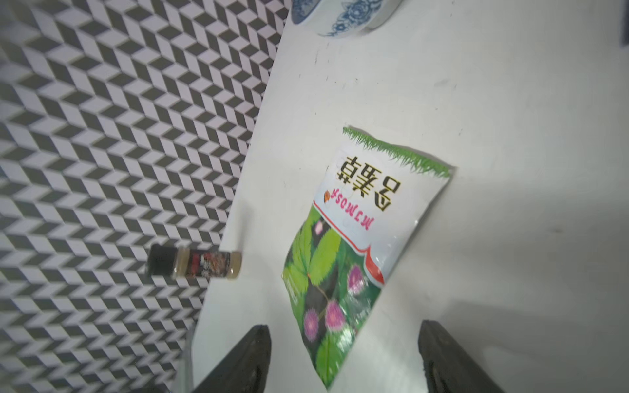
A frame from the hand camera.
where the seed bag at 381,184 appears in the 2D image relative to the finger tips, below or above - above
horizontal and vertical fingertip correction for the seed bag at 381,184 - right: 3 centimetres, then up: 4 centimetres
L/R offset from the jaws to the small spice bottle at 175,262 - left: 21 centimetres
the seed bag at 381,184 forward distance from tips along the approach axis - 6 centimetres
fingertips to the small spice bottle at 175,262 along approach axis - 18 centimetres
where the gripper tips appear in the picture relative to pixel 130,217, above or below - below
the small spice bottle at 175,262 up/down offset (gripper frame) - down: 12 centimetres
